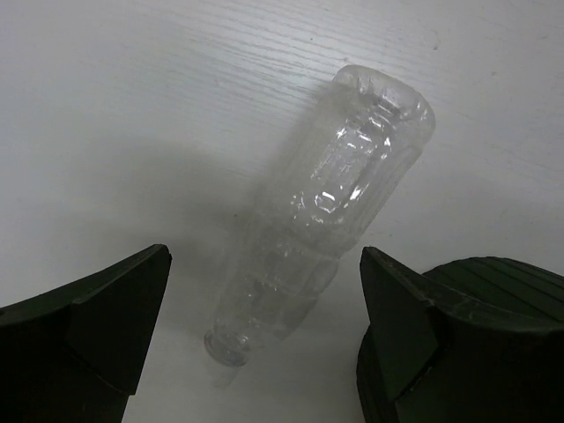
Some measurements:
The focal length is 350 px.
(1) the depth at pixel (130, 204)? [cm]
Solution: 23.4
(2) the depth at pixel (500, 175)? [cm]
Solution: 23.9
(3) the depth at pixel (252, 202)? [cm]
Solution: 23.7
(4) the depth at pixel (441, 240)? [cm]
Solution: 24.9
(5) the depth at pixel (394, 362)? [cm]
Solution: 10.7
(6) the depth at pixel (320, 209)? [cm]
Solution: 24.0
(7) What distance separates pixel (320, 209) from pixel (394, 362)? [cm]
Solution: 14.2
